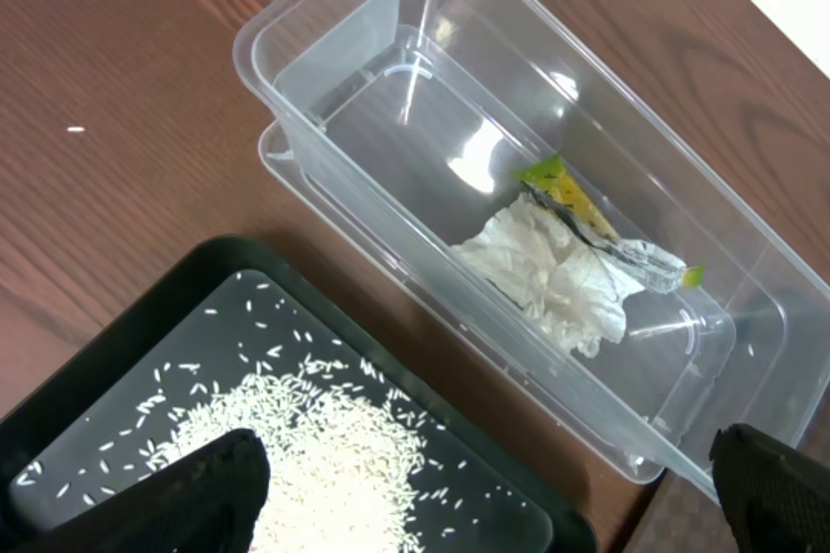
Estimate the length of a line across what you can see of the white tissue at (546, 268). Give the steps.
Physical size: about 10.5 cm
Opposite edges: (491, 220), (623, 335)
Apparent size = sqrt((623 - 491)^2 + (335 - 220)^2) = 175 px
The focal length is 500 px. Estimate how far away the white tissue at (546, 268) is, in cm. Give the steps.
Distance from the camera = focal length * physical size / apparent size = 500 * 10.5 / 175 = 30.0 cm
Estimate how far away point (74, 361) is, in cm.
23.9
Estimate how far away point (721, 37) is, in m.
0.428
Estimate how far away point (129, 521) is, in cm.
6.1
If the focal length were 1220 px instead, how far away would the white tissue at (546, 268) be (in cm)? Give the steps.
Distance from the camera = focal length * physical size / apparent size = 1220 * 10.5 / 175 = 73.2 cm
